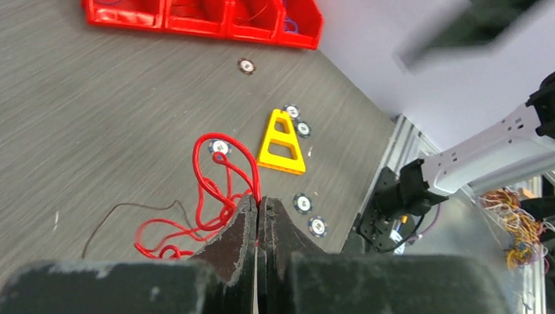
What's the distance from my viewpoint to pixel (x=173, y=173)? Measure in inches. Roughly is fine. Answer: The camera is 20 inches from pixel (x=173, y=173).
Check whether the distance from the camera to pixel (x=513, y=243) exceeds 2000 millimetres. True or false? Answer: false
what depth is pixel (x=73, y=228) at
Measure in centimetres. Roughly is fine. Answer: I'd estimate 42 centimetres.
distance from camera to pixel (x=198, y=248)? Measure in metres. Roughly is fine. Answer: Roughly 0.49 metres.
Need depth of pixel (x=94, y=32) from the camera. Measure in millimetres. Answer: About 550 millimetres from the camera.
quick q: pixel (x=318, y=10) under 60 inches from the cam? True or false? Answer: true
